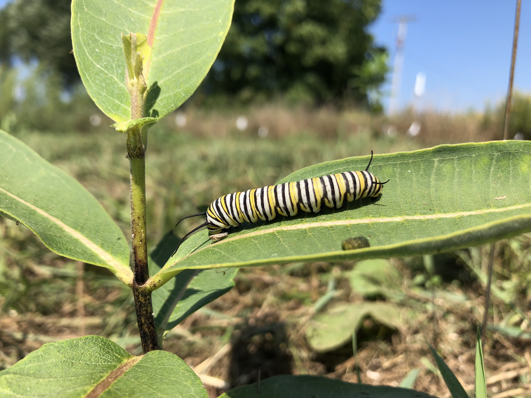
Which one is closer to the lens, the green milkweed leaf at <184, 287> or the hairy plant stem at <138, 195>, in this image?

The hairy plant stem, it seems.

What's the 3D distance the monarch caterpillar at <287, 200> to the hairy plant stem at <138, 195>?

Approximately 0.037 m.

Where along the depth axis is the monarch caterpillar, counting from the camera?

0.114 m, roughly.

